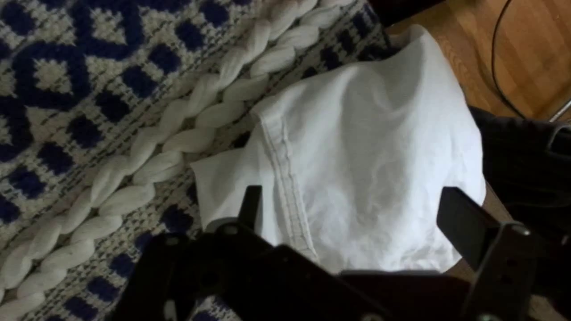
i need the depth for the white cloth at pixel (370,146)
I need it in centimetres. 21 centimetres
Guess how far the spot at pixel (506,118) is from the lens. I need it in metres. 0.76 metres
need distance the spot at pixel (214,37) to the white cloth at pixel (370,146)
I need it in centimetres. 12 centimetres
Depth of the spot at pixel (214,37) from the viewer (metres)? 0.20 metres
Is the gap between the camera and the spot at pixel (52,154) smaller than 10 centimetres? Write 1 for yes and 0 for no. 0
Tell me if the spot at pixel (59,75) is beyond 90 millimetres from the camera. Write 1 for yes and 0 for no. 1
